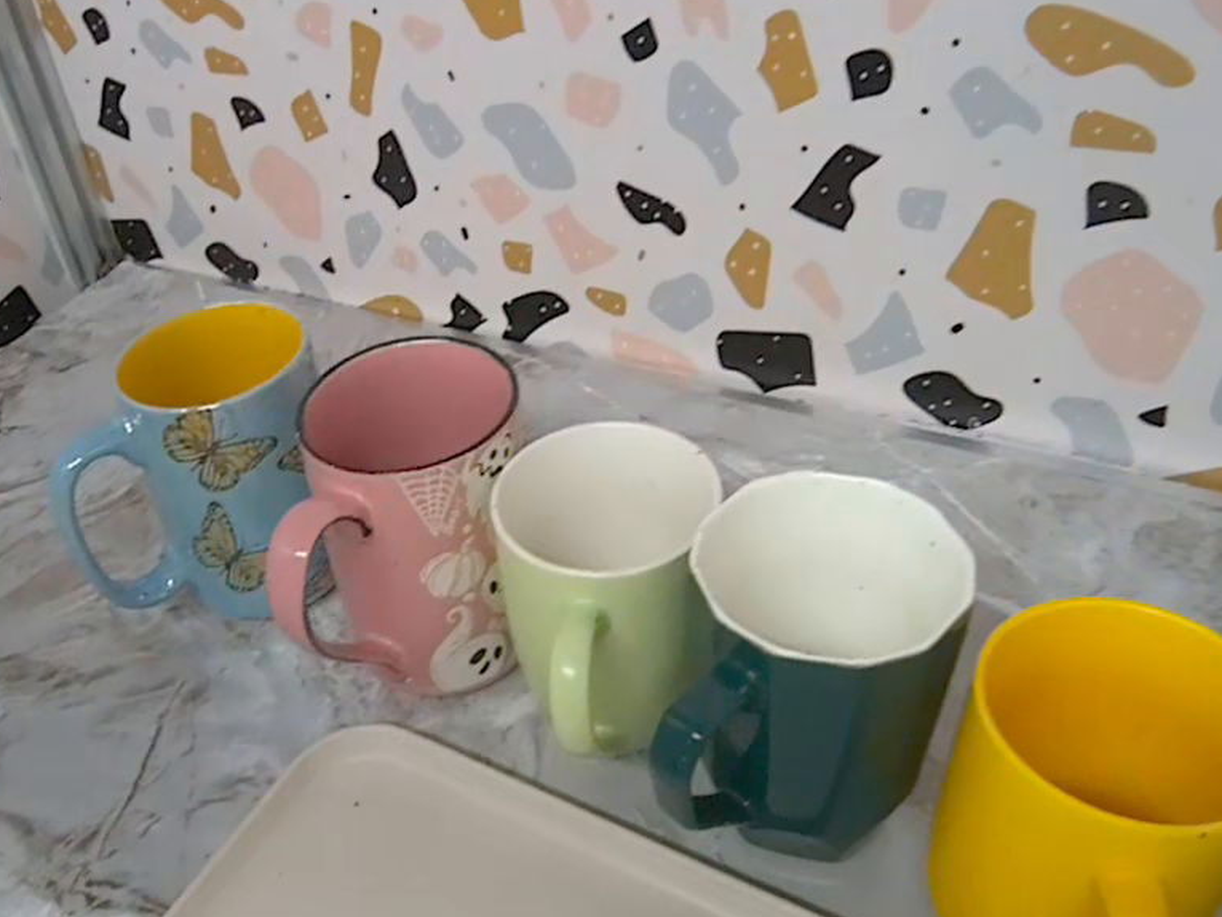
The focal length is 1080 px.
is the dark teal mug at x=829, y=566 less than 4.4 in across Yes.
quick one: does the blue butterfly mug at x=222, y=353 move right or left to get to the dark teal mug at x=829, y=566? Right.
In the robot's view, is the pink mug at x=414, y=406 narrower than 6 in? Yes.
